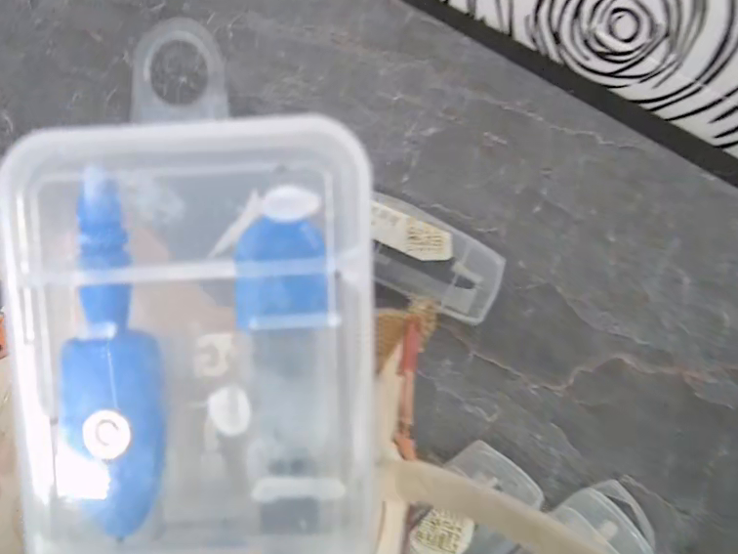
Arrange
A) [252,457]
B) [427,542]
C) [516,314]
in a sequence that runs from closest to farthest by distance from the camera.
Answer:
[252,457] < [427,542] < [516,314]

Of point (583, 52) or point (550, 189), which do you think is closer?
point (550, 189)

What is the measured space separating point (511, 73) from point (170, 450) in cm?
43.9

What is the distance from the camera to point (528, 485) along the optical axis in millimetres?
350

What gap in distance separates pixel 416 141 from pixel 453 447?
7.18 inches

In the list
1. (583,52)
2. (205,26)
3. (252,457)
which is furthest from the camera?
(583,52)

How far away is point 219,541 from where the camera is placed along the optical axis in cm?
7.0

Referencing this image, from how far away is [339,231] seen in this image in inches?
2.86

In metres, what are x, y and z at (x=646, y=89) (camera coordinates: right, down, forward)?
(0.168, -0.109, 0.490)

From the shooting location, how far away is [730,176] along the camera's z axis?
0.463m

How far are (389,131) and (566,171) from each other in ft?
0.352

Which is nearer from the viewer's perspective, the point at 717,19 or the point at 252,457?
the point at 252,457

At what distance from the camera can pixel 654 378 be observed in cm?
39.2

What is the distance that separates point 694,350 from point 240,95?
0.299 m

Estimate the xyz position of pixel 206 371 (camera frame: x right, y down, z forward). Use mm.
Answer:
(-18, 10, 70)

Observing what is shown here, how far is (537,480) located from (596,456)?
0.109 ft

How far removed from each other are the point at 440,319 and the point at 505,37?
0.709ft

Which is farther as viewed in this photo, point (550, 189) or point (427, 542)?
point (550, 189)

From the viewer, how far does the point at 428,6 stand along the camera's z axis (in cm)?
50.1

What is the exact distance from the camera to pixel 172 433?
0.227ft

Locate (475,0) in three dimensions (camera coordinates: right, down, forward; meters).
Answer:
(0.066, -0.177, 0.510)

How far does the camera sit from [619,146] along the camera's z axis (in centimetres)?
45.6

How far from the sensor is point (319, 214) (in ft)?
0.236
